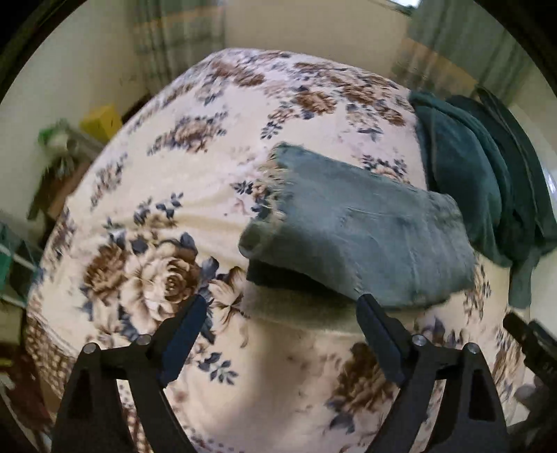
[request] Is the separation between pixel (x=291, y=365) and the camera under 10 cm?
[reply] no
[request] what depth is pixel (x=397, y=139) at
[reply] Its depth is about 61.8 cm.
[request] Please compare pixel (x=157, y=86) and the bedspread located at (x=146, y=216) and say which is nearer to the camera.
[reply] Pretty sure it's the bedspread located at (x=146, y=216).
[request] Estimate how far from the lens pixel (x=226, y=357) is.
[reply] It's 27.9 cm away.
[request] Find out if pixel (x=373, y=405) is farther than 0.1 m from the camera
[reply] yes
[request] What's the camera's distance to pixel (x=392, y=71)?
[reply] Somewhere near 94.6 cm.
